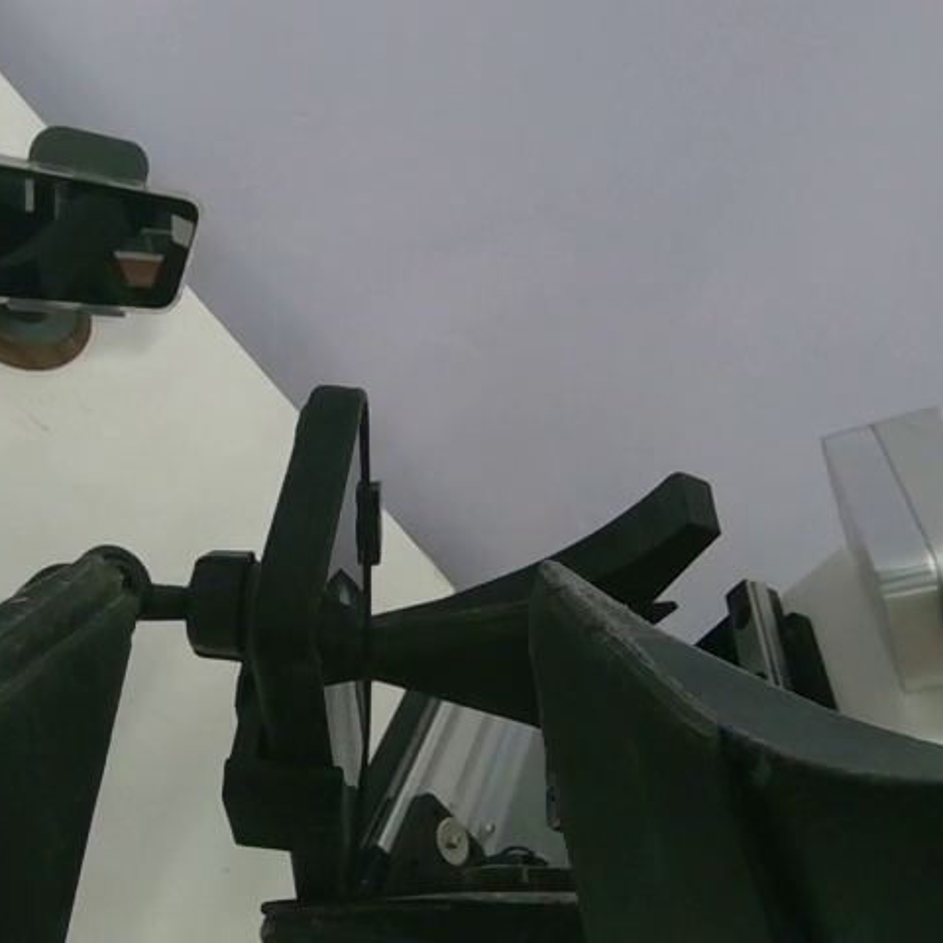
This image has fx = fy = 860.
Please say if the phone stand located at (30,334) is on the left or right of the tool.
left
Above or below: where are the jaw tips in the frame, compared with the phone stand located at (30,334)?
below
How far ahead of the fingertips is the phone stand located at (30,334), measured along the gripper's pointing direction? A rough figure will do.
31 cm
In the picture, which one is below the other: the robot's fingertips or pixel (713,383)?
the robot's fingertips
